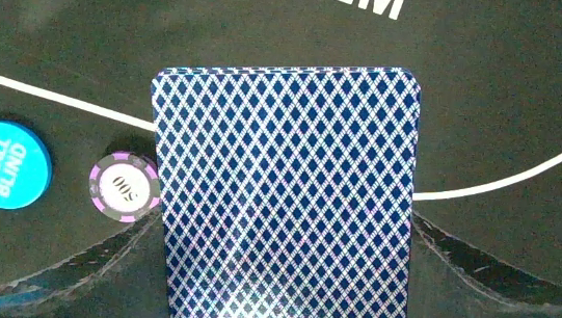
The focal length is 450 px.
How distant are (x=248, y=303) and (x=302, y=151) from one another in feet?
0.141

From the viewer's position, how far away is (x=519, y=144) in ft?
0.809

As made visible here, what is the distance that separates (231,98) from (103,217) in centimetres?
18.5

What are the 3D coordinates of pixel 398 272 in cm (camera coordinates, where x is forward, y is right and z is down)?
(11.0, 2.9, 2.8)

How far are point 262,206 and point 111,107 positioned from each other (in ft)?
0.541

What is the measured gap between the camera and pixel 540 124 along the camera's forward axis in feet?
0.798

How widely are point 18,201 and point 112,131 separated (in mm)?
68

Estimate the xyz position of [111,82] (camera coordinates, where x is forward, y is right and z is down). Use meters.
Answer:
(0.241, -0.092, -0.041)

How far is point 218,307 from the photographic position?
119mm

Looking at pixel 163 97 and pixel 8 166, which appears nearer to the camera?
pixel 163 97

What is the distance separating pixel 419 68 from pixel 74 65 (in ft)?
0.605

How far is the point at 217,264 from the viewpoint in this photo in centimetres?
11.6

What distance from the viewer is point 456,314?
0.077 meters

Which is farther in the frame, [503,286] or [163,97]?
[163,97]

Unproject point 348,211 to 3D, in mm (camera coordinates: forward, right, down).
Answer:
(108, 16, 13)

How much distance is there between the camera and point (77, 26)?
233 millimetres

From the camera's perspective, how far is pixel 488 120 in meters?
0.243

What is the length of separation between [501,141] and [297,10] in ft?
0.436

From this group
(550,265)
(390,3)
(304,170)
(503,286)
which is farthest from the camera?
(550,265)

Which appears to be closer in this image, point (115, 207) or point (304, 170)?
point (304, 170)

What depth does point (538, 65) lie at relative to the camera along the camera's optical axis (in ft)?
0.772

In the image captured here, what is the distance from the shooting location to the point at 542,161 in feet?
0.816

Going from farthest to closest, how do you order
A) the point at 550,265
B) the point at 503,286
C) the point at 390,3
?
1. the point at 550,265
2. the point at 390,3
3. the point at 503,286
